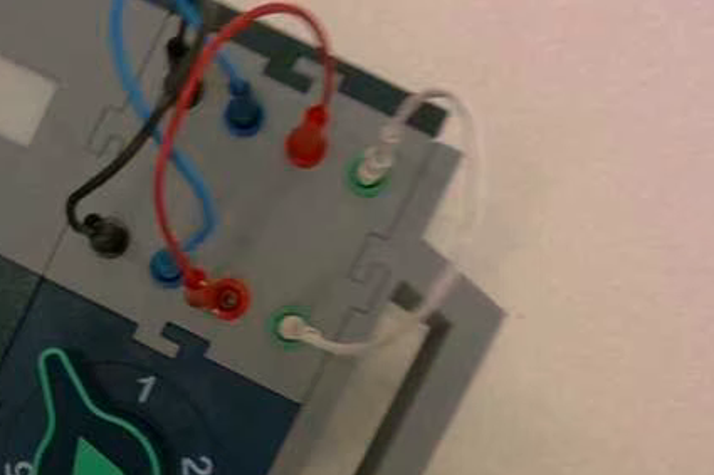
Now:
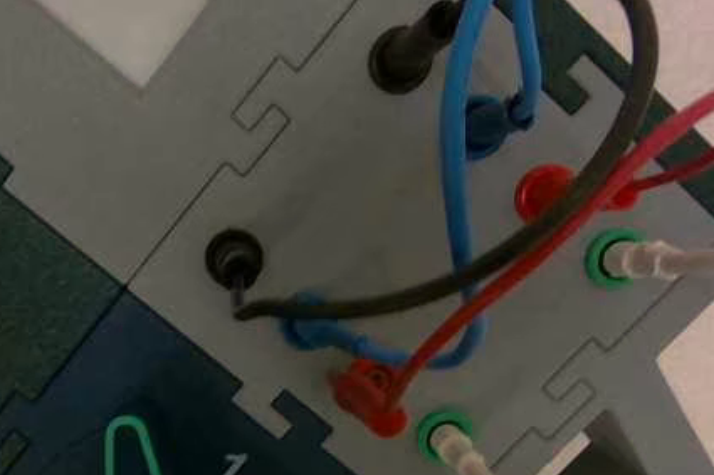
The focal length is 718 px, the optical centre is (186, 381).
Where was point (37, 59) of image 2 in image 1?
out of view
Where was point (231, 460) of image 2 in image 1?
[143, 383]
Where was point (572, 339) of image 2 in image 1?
[357, 237]
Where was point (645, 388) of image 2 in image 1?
[424, 261]
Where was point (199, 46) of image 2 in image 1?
[56, 112]
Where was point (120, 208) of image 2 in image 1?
[28, 225]
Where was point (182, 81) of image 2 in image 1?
[50, 136]
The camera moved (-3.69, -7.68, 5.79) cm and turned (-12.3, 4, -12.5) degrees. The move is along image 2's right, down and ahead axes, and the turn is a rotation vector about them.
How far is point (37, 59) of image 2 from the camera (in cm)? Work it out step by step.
Match in image 1: out of view, so can't triangulate
Depth ≈ 16.0 cm
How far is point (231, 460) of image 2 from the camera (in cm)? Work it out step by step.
Match in image 1: (143, 383)
Lens distortion: small
Without the rotation = (143, 383) rotated by (12.3, -4, 12.5) degrees = (109, 212)
Shift in y = 212 - 460 = -248 px
Pixels from centre = 212 - 381 = -169 px
Depth = (focal length × move down - pixels from centre × move ahead) / shift = (718 × (-7.68) - (-169) × 5.79) / (-248) = (-5514.24 - (-978.51)) / (-248) = -4535.73 / (-248) = 18.3 cm
